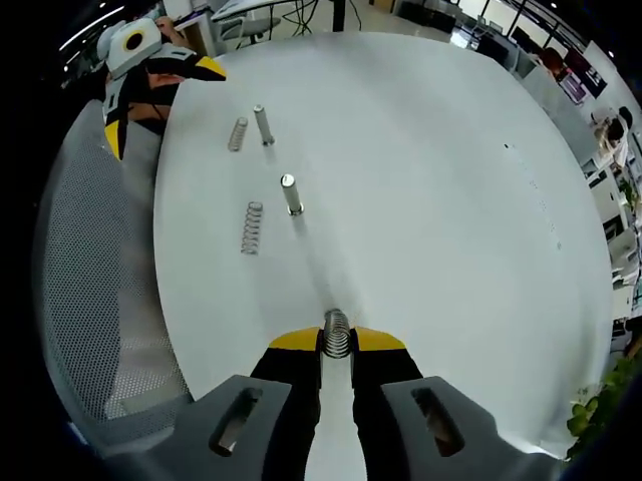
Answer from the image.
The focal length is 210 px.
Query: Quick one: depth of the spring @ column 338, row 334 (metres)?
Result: 0.112 metres.
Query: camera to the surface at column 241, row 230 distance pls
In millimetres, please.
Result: 208 millimetres.
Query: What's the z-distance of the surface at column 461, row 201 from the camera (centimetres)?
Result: 22.8 centimetres.
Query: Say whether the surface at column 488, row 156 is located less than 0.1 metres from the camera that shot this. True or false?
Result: False.
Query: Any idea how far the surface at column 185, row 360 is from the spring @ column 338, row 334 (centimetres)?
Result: 18.7 centimetres.
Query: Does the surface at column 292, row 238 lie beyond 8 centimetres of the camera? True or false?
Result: True.
